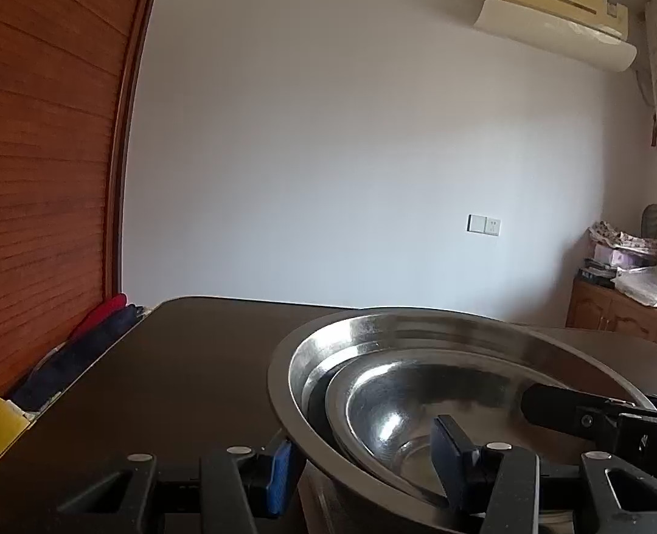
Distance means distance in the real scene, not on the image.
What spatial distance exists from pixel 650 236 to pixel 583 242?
41.2 centimetres

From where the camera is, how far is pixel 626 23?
1795 millimetres

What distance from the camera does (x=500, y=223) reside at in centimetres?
220.7

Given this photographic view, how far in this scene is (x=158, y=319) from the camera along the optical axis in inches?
18.38

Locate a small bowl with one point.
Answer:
(399, 407)

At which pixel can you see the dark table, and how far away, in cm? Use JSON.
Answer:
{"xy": [174, 376], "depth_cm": 33.4}

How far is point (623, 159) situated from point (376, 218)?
1.467m

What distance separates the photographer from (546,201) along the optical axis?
2.176 metres

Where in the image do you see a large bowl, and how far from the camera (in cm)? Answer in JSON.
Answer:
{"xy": [429, 328], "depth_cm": 22.3}

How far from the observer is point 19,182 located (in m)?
0.767

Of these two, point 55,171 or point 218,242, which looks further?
point 218,242

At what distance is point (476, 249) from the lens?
7.332 feet

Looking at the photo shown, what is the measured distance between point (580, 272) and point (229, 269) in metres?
1.886

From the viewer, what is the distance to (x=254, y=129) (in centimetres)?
217.5

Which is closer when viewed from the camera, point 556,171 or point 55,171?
point 55,171

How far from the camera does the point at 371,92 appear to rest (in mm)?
2127

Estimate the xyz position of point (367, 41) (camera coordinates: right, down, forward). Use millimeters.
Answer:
(173, -1154, 2084)

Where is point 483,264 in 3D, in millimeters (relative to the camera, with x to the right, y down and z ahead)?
(804, -21, 2245)

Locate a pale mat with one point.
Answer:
(326, 516)

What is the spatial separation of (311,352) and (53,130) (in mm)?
996

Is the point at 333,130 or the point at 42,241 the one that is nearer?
the point at 42,241
